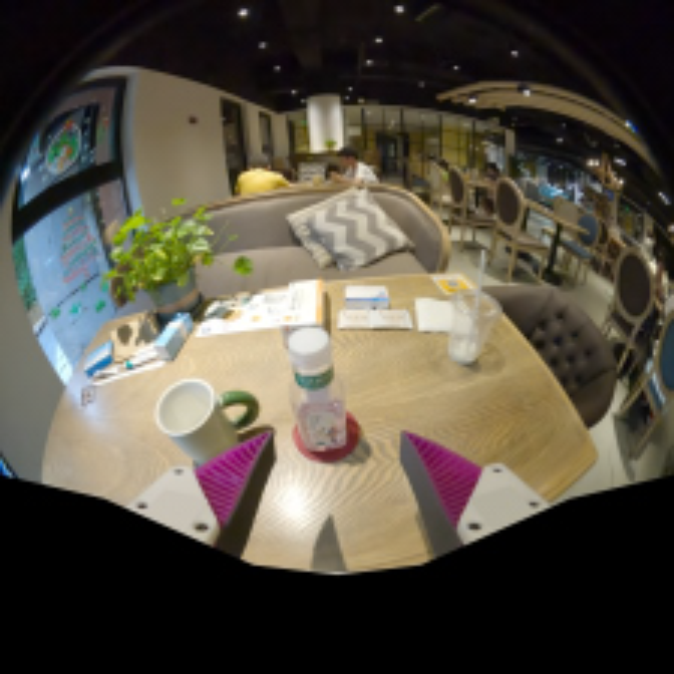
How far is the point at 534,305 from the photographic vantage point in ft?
2.410

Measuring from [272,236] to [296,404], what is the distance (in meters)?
1.344

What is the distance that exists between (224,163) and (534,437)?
377.9 cm

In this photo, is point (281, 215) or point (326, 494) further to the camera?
point (281, 215)

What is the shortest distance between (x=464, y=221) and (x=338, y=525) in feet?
9.596

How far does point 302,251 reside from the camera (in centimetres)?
131.7

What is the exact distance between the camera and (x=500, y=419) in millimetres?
322

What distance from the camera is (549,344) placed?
2.252 feet

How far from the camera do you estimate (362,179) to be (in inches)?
92.46

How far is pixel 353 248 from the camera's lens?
1173 millimetres

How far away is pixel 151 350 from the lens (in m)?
0.479

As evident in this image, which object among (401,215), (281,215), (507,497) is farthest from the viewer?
(281,215)

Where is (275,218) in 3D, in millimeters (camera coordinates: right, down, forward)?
(-351, -666, 1355)

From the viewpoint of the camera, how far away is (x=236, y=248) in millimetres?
1408

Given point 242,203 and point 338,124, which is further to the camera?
point 338,124

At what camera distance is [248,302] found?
0.606 m

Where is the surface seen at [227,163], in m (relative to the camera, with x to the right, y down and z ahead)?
(-1.539, -2.402, 2.837)

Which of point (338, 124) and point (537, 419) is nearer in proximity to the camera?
point (537, 419)

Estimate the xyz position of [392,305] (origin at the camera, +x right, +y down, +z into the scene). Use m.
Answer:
(0.120, -0.067, 0.563)

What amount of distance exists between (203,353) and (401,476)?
1.370 feet

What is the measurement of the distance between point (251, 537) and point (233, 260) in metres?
1.348

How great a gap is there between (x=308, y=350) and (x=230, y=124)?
4.261m

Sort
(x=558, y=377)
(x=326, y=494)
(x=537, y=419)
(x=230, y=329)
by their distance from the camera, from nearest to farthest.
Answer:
(x=326, y=494) < (x=537, y=419) < (x=230, y=329) < (x=558, y=377)
